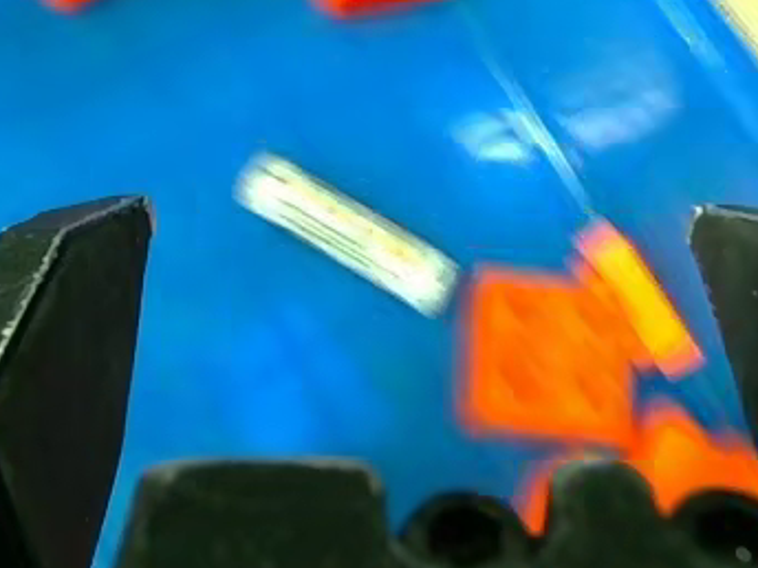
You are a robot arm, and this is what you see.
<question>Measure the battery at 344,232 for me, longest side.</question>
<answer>5.4 centimetres.</answer>
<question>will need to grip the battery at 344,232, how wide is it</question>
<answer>1.4 centimetres</answer>
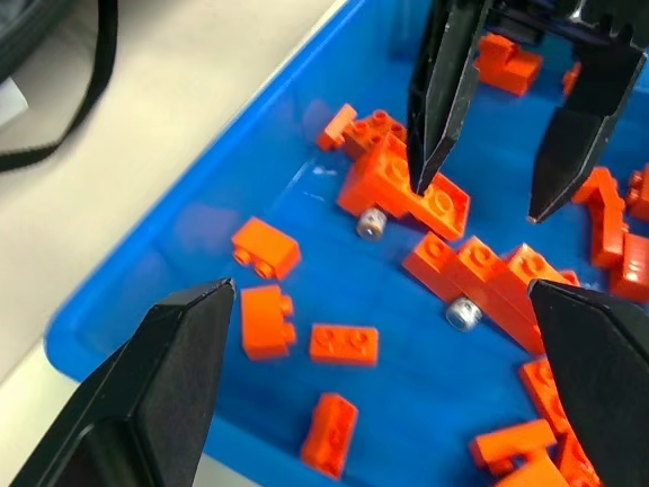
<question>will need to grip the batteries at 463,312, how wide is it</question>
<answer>1.5 centimetres</answer>
